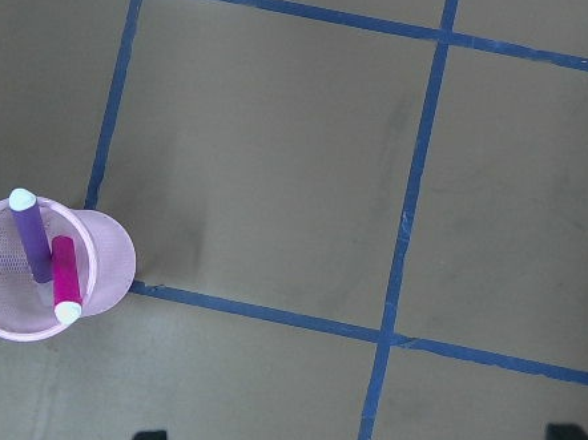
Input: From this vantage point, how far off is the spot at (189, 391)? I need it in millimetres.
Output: Roughly 481 mm from the viewpoint.
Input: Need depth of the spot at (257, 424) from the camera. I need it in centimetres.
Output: 47.8 cm from the camera.
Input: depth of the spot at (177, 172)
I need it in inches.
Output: Somewhere near 19.2 in.
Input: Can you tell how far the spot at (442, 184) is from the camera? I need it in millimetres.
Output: The depth is 480 mm.
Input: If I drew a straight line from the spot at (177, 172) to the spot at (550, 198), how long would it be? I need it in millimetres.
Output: My estimate is 291 mm.
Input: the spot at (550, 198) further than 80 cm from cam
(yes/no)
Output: No.
